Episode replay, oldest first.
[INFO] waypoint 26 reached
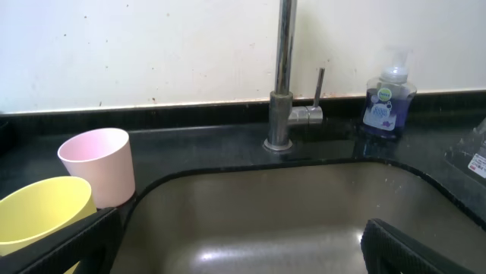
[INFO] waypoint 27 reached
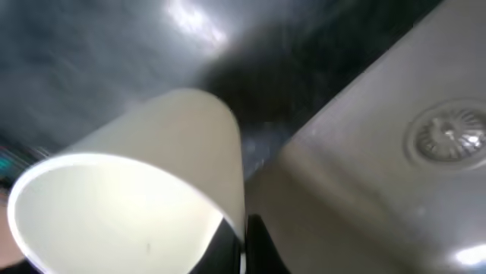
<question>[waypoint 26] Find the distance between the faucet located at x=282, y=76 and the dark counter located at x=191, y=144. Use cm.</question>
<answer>About 20.3 cm, straight-line.</answer>
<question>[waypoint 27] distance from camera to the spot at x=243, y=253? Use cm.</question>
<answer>The spot at x=243, y=253 sits about 7.7 cm away.</answer>
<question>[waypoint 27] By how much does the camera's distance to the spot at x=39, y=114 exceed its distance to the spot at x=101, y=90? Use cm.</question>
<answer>It's 2.8 cm farther away.</answer>
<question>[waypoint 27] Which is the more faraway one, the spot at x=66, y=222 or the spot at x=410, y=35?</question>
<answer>The spot at x=410, y=35 is further away.</answer>
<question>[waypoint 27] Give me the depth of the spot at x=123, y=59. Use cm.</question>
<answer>It's roughly 16.2 cm from the lens.</answer>
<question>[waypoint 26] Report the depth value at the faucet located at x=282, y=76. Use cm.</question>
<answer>It's about 38.9 cm away.</answer>
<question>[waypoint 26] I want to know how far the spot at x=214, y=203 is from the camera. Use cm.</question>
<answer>About 41.9 cm from the camera.</answer>
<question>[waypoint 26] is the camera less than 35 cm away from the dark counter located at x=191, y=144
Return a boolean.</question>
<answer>False</answer>
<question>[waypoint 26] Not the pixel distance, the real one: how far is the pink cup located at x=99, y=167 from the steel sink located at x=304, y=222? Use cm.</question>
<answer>It comes to 35.0 cm.</answer>
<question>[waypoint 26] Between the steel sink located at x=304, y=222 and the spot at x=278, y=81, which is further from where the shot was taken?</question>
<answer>The steel sink located at x=304, y=222, by depth.</answer>
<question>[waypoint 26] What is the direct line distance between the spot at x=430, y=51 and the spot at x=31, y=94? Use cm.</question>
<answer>Straight line: 78.5 cm.</answer>
